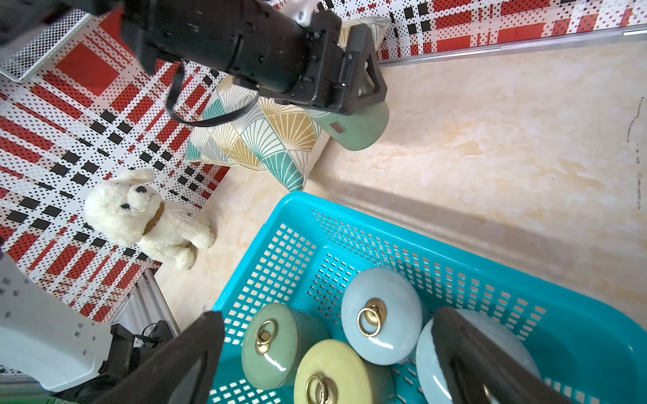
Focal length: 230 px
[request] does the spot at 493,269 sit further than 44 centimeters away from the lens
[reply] No.
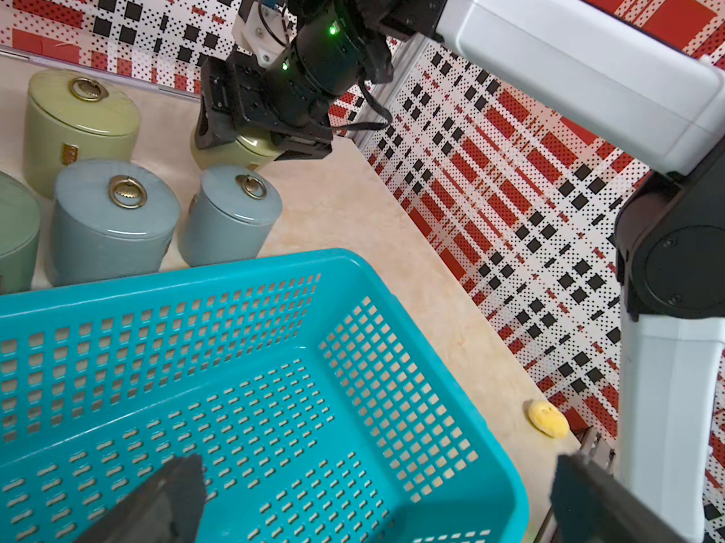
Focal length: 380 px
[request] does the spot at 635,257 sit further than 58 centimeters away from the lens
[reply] No.
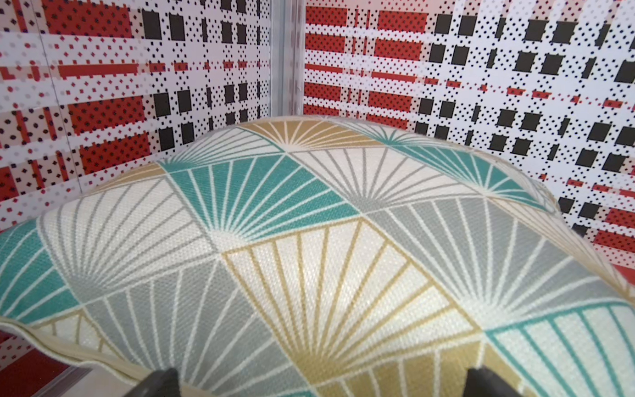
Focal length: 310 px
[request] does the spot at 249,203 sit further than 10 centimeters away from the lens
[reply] Yes.
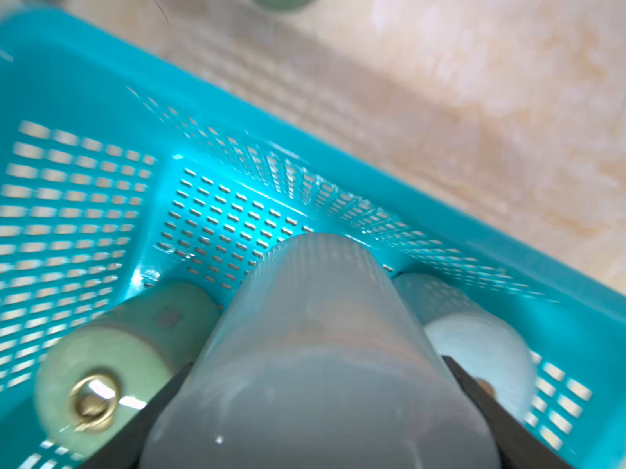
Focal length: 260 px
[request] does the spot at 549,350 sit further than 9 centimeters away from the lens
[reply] Yes.
